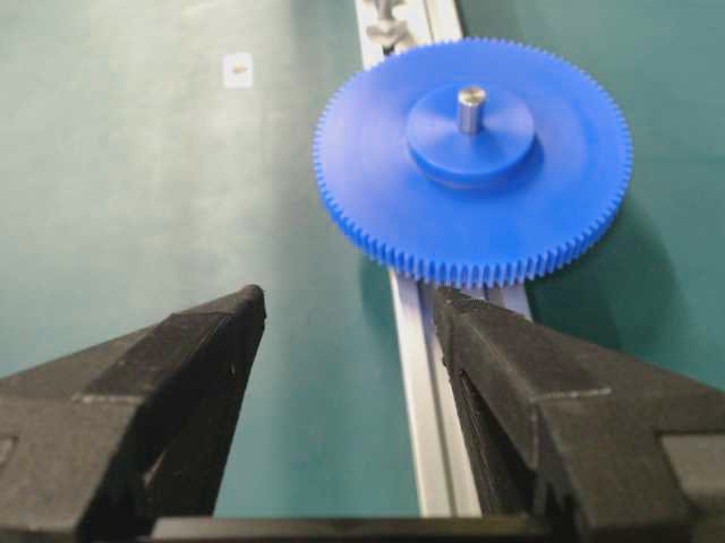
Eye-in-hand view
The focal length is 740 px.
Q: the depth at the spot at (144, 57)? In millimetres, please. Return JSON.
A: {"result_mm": 481}
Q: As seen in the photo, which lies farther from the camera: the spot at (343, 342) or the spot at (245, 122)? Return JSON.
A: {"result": "spot at (245, 122)"}
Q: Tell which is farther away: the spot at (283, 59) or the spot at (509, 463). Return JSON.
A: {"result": "spot at (283, 59)"}
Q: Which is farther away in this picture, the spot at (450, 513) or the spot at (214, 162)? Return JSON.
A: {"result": "spot at (214, 162)"}
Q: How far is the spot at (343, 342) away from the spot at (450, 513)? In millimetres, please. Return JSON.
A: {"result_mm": 97}
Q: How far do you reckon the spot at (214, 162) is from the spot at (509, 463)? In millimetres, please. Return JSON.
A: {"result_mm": 337}
